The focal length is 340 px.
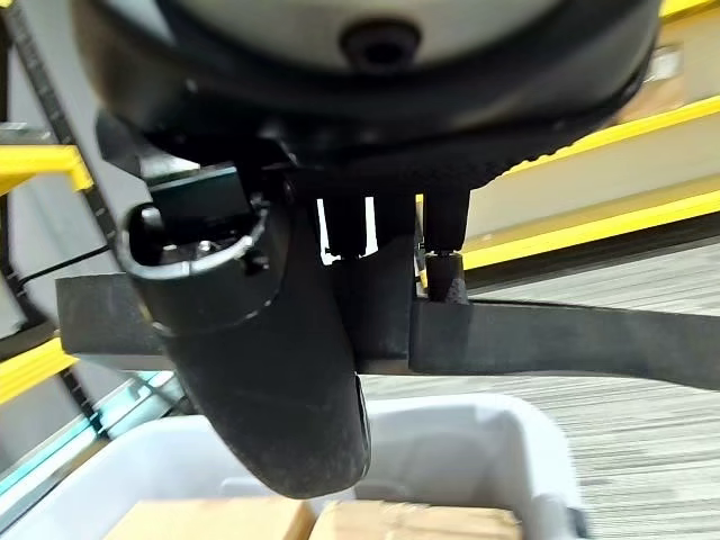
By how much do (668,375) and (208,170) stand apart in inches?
5.53

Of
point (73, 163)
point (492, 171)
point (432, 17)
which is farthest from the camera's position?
point (73, 163)

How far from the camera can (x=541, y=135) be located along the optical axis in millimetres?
56

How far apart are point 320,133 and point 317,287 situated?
0.030 meters

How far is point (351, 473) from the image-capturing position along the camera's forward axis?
9.6 cm

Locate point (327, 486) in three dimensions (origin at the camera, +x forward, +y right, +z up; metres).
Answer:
(0.095, -0.009, -0.058)

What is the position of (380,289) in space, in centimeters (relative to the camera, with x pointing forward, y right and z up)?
(9.7, 0.6, -0.3)

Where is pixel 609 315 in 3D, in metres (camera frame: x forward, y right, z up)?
(0.109, 0.080, -0.012)

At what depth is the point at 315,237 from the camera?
7.1 centimetres

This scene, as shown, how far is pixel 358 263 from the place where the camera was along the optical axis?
9.9cm

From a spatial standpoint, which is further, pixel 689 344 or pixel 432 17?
pixel 689 344

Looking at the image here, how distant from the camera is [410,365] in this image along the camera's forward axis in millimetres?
98

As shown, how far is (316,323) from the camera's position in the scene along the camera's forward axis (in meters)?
0.071

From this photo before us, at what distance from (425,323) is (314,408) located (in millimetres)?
42

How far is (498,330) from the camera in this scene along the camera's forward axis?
0.104 meters

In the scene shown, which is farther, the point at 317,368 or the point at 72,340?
the point at 72,340

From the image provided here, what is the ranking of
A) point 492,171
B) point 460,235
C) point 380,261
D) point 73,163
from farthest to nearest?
point 73,163
point 460,235
point 380,261
point 492,171

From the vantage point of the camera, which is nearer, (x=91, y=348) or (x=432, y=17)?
(x=432, y=17)

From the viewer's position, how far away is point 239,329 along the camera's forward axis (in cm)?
6.1

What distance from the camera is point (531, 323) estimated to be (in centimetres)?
10.6

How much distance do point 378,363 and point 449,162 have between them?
5.7 cm

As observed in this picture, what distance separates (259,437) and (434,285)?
0.075 m

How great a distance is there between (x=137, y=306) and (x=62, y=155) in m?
0.884
